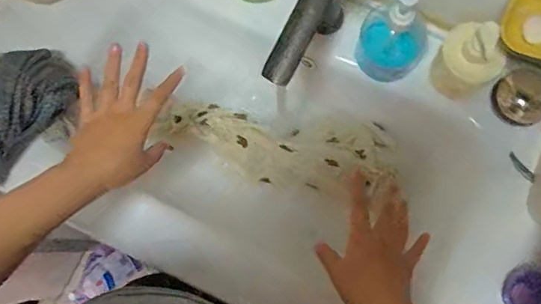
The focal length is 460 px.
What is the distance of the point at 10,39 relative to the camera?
2.334 feet

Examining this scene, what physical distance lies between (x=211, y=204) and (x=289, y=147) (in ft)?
0.501

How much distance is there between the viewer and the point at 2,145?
24.87 inches

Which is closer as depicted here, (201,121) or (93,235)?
(93,235)

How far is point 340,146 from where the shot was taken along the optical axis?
2.397 ft

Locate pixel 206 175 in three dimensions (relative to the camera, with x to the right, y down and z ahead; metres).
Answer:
(-0.098, 0.037, 0.734)

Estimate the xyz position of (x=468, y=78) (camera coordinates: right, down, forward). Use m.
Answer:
(0.255, -0.094, 0.568)

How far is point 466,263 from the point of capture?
2.207 ft

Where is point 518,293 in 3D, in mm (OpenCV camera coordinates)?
(309, 177, 550)

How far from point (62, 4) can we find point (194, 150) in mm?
298

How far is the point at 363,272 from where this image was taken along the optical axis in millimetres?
459

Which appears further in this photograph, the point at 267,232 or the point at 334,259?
the point at 267,232

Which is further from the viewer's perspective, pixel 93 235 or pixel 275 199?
pixel 275 199

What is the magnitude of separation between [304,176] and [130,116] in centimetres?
29.7

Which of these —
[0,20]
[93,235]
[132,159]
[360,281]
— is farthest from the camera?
[0,20]

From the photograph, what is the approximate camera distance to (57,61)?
2.157 ft

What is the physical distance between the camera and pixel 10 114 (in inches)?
23.97

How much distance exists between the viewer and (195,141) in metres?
0.755

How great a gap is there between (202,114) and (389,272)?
43.4cm

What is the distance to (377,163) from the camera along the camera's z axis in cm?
71.3

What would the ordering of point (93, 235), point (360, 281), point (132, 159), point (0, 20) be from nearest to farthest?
point (360, 281) < point (132, 159) < point (93, 235) < point (0, 20)

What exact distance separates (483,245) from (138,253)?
502 mm

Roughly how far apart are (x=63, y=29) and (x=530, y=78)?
68.9 centimetres
